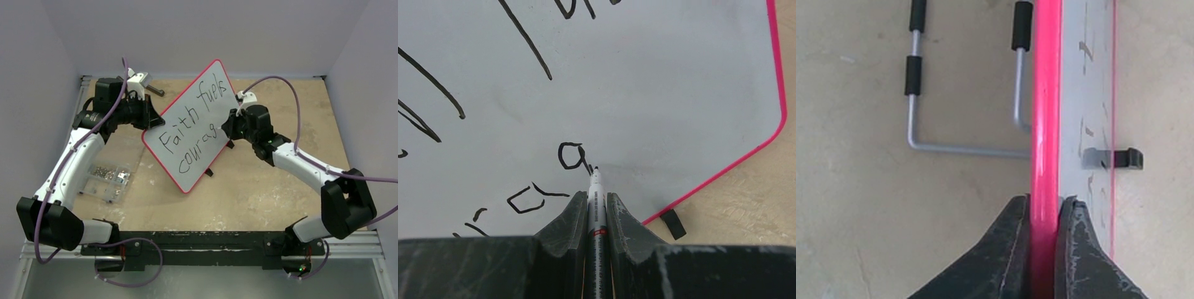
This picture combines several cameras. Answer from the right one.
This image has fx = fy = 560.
**Question:** Between pixel (817,296) and pixel (978,26), what's the distance?
A. 20.5 centimeters B. 39.1 centimeters C. 10.8 centimeters
**Answer:** A

**Question:** I'd like to know the distance between pixel (1143,162) and pixel (827,188).
A. 109.1 centimeters B. 50.6 centimeters C. 23.4 centimeters D. 10.9 centimeters
**Answer:** C

**Question:** Estimate the real-world distance between pixel (906,97) and pixel (1044,251).
A. 14.8 centimeters B. 106.6 centimeters C. 55.1 centimeters D. 28.5 centimeters
**Answer:** D

**Question:** i need the depth for pixel (1044,251)
A. 11.6 centimeters B. 5.3 centimeters
**Answer:** A

**Question:** depth from camera for pixel (1143,162)
A. 44.2 centimeters B. 25.9 centimeters
**Answer:** A

**Question:** Range to pixel (817,296)?
A. 4.4 centimeters B. 36.3 centimeters C. 8.8 centimeters D. 17.9 centimeters
**Answer:** B

**Question:** Guess how far pixel (827,188) is from the lens.
A. 36.9 centimeters B. 80.8 centimeters C. 54.6 centimeters D. 24.9 centimeters
**Answer:** A

